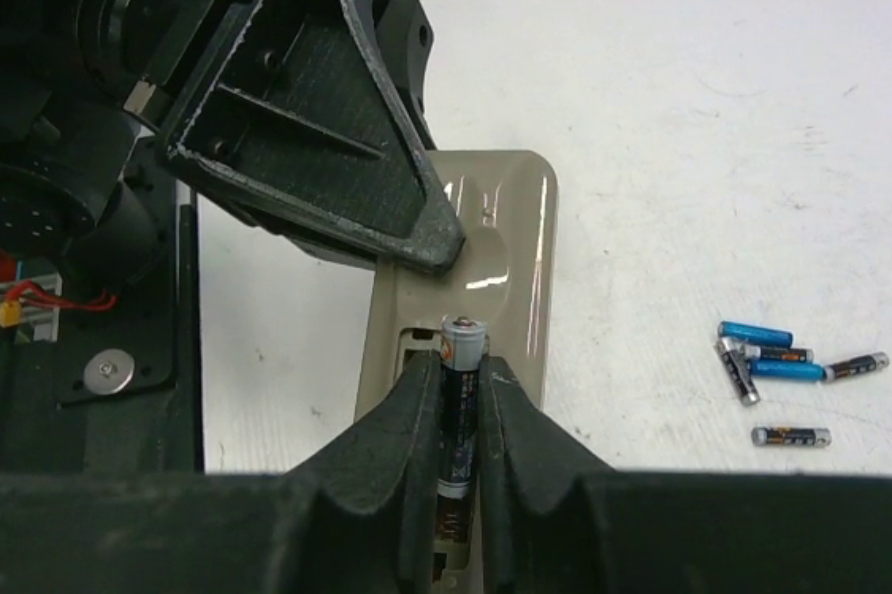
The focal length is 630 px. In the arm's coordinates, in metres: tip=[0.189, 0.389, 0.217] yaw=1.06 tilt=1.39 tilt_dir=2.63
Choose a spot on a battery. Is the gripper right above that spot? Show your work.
Battery: at (766, 437)
Spot straight below the gripper: (459, 372)
Gap right in the image ≈ 0.173 m
Gap up in the image ≈ 0.048 m (as if seen from straight overhead; perspective puts the point's pixel below the landing spot)
Image right, in the arm's axes = (cos(yaw), sin(yaw)) = (cos(1.06), sin(1.06)) = (0.489, 0.872)
Image up, in the arm's axes = (-sin(yaw), cos(yaw)) = (-0.872, 0.489)
Move = gap right · image right + gap up · image up = 0.173 · (0.489, 0.872) + 0.048 · (-0.872, 0.489) = (0.043, 0.174) m
Goal = tip + move = (0.189, 0.389) + (0.043, 0.174) = (0.232, 0.563) m
Length of the move = √(0.043² + 0.174²) = 0.179 m
Lined up (within 0.02 m)? 0.179 ≥ 0.02, so no
